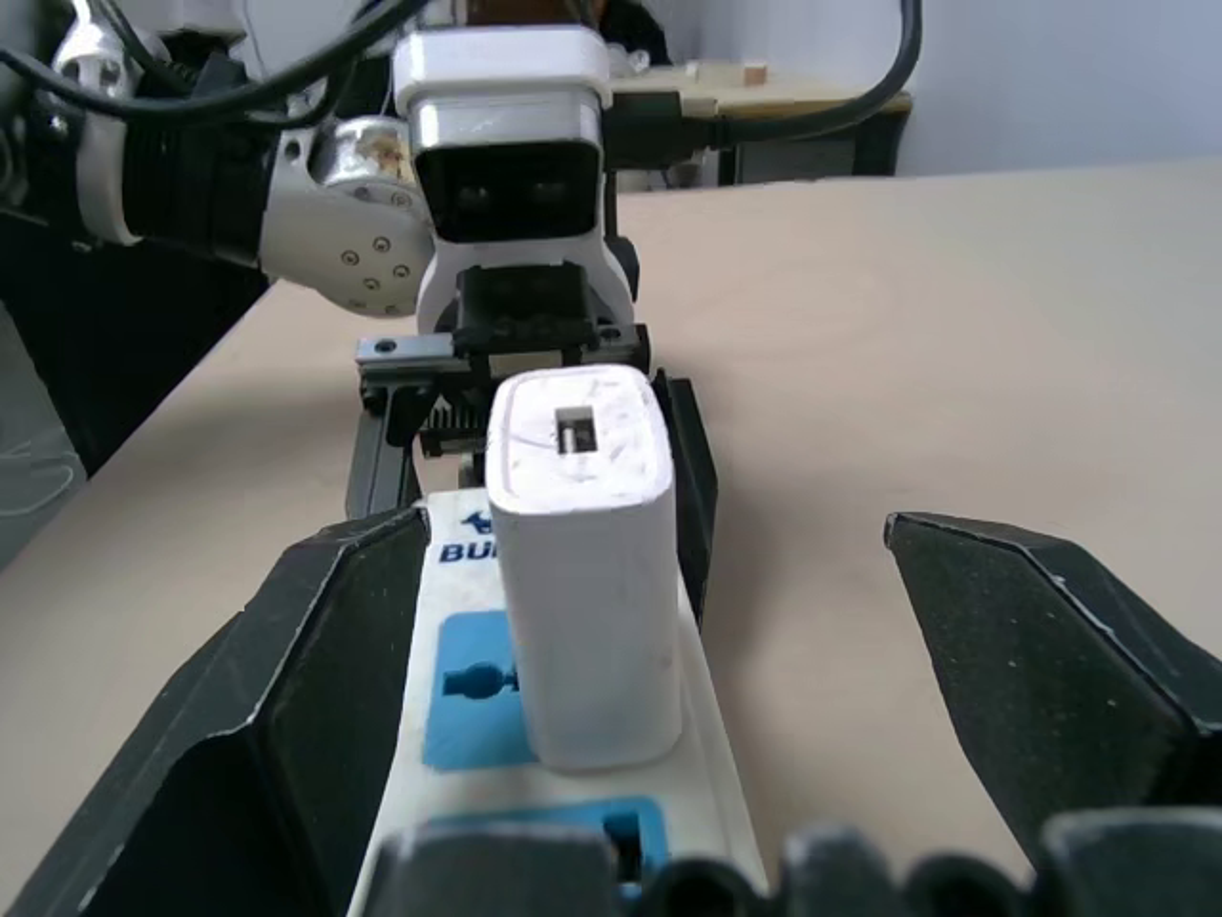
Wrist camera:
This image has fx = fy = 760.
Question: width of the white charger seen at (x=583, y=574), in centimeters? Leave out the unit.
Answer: 2.4

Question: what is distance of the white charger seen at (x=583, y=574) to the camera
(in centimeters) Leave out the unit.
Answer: 10.3

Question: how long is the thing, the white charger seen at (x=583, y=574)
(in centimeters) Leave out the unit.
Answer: 6.3

